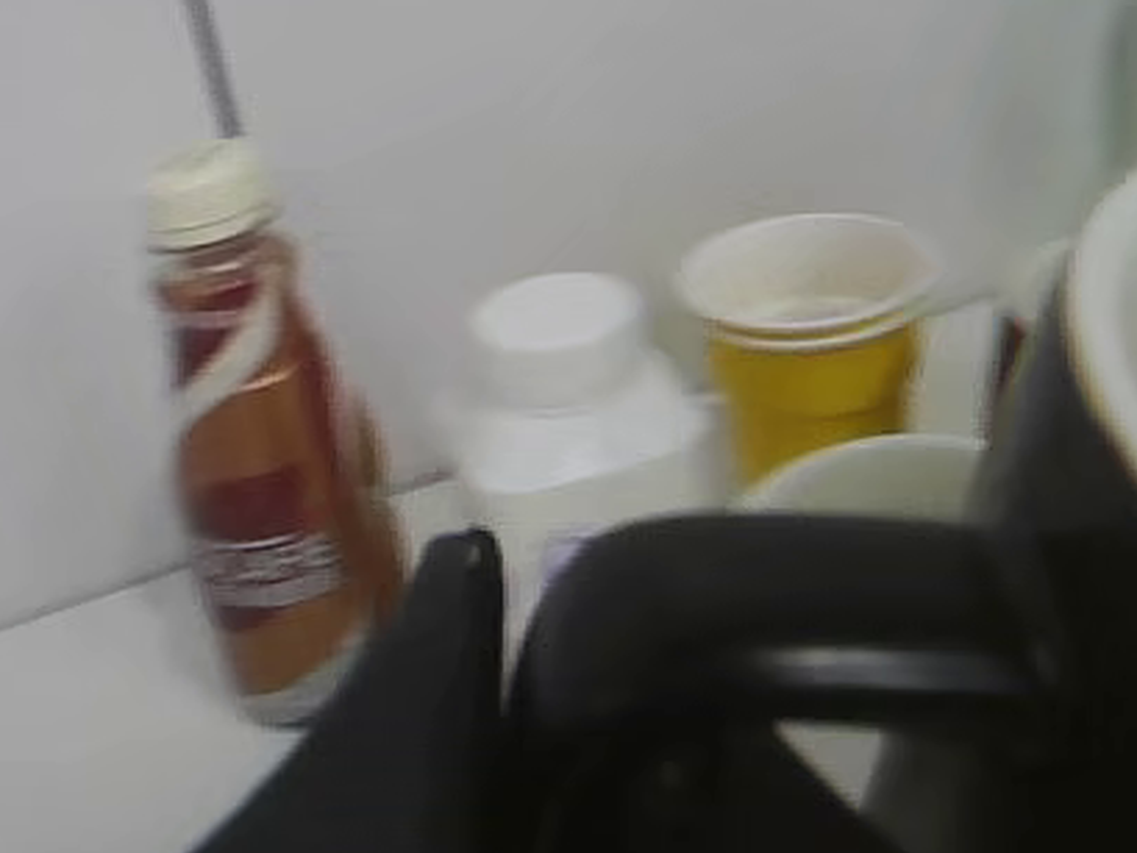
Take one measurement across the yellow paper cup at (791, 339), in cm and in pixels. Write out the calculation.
Real size ≈ 6.4 cm
Edge pixels: (710, 366), (929, 295)
Size in the image = √((929 − 710)² + (366 − 295)²) = 230 px
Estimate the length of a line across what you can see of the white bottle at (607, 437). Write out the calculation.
Real size ≈ 5.8 cm
Edge pixels: (464, 480), (701, 409)
Size in the image = √((701 − 464)² + (480 − 409)²) = 247 px
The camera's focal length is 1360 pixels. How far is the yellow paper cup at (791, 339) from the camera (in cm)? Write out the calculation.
Depth = focal length × real size ÷ size in the image = 1360 × 6.4 ÷ 230 = 37.8 cm
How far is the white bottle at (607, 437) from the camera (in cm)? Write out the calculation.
Depth = focal length × real size ÷ size in the image = 1360 × 5.8 ÷ 247 = 31.9 cm
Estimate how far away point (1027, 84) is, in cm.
51.9
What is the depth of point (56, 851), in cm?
35.4
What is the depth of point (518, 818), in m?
0.08
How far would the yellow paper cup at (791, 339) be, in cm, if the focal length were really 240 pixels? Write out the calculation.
Depth = focal length × real size ÷ size in the image = 240 × 6.4 ÷ 230 = 6.7 cm
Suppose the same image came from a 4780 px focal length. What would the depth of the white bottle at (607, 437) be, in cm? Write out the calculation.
Depth = focal length × real size ÷ size in the image = 4780 × 5.8 ÷ 247 = 112.2 cm
